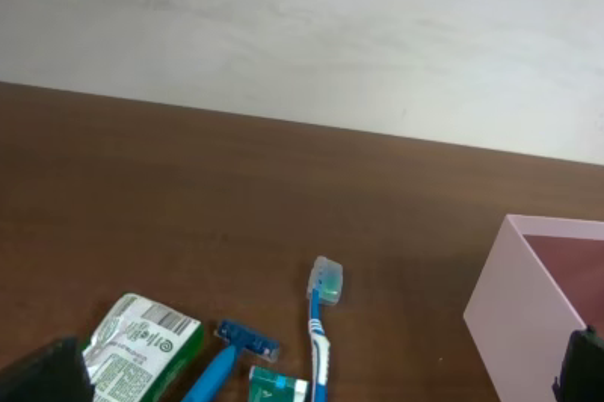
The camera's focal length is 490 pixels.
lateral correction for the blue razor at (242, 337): left
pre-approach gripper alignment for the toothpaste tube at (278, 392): left by 3 cm and down by 15 cm
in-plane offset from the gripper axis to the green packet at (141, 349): left by 10 cm and down by 12 cm
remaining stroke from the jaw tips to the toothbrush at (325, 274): 22 cm
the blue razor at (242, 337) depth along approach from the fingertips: 16 cm
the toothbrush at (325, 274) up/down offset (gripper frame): down by 14 cm
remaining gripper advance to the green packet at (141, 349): 12 cm
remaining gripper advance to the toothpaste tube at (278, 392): 12 cm
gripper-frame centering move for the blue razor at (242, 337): left by 5 cm and down by 14 cm
